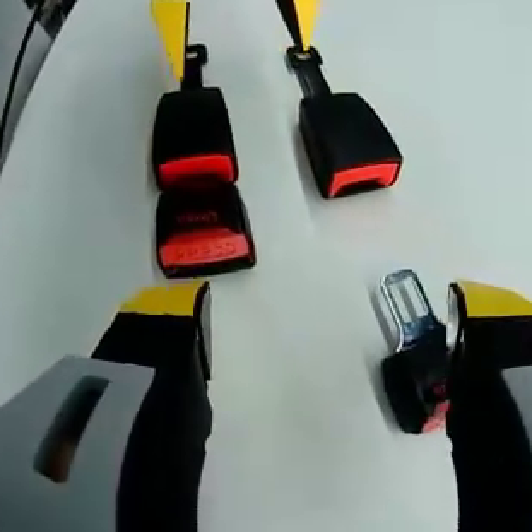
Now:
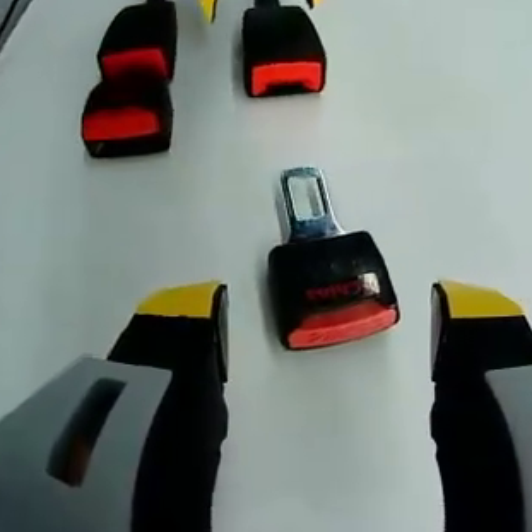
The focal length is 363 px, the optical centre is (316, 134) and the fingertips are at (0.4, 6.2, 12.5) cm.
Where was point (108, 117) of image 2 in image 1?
[188, 241]
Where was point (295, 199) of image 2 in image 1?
[398, 303]
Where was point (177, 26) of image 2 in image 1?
[228, 119]
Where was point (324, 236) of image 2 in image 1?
[423, 333]
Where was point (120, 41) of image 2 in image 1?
[176, 145]
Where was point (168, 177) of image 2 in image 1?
[258, 294]
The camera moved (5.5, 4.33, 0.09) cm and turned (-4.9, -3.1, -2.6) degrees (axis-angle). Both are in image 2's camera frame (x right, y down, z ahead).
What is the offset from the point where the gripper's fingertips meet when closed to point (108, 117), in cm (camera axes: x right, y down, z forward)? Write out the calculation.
Match in image 1: (188, 241)
Lens distortion: too large to triangulate
Estimated depth ≈ 16.8 cm
Right of the camera ≈ -10.9 cm
Down from the camera ≈ -0.9 cm
From the fingertips = (right, down, depth) - fingertips = (-10.9, -0.9, 16.8) - (0.4, 6.2, 12.5) = (-11.3, -7.1, 4.3) cm
If I closed now, would that point be between the fingertips? no
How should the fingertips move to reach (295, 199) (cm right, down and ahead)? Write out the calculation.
Match in image 1: (398, 303)
Lens distortion: large, but it has little effect on this depth
Without the rotation = (398, 303) rotated by (4.9, 3.1, 2.6) degrees = (409, 272)
Parallax in x = 409 - 295 = 114 px
Pixels from centre = 409 - 316 = 93 px
Depth = (focal length × move right - pixels from centre × move ahead) / parallax = (363 × 5.5 - 93 × 0.09) / 114 = (1996.5 - 8.37) / 114 = 1988.13 / 114 = 17.4 cm
Right of the camera = (x - centre x) × depth / focal length = (295 - 316) × 17.4 / 363 = -1.0 cm
Down from the camera = (y - centre y) × depth / focal length = (199 - 134) × 17.4 / 363 = 3.1 cm
From the fingertips = (right, down, depth) - fingertips = (-1.0, 3.1, 17.4) - (0.4, 6.2, 12.5) = (-1.4, -3.1, 4.9) cm
If I closed now, would that point be between the fingertips? no
